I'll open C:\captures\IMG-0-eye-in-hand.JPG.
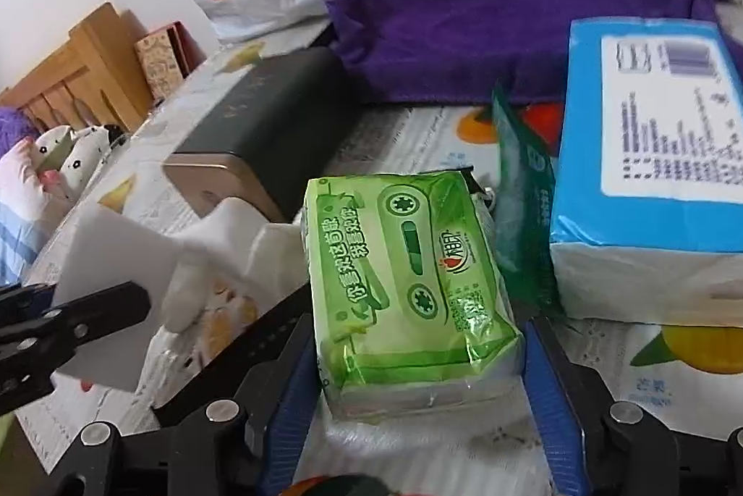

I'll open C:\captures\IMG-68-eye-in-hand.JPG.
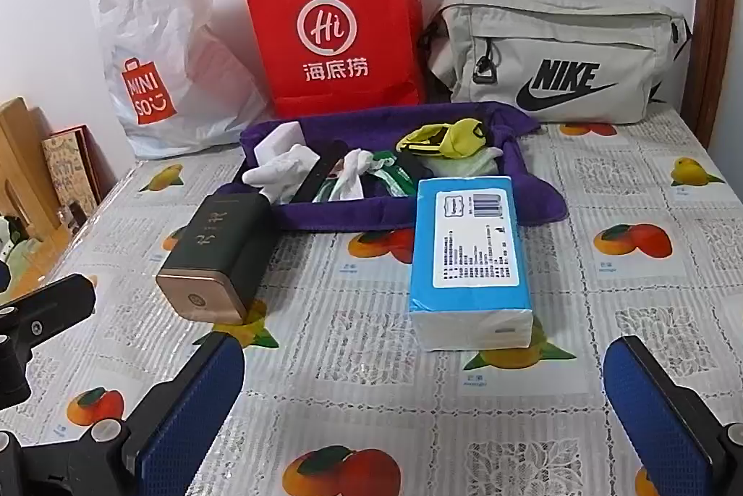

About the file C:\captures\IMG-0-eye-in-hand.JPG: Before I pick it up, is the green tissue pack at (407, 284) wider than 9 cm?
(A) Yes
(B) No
(B) No
